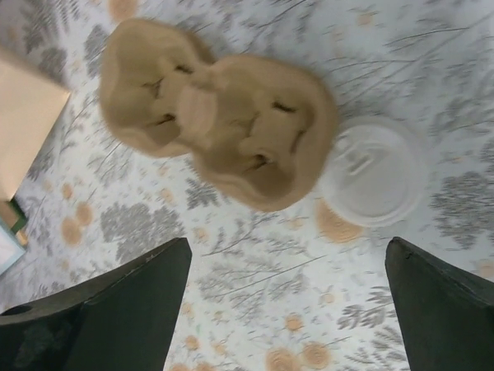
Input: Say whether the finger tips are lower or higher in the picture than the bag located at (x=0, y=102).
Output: Lower.
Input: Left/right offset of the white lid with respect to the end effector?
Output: Right 69 mm.
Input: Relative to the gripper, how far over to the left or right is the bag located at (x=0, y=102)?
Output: Left 295 mm.
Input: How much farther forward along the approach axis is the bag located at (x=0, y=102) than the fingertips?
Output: 227 mm.
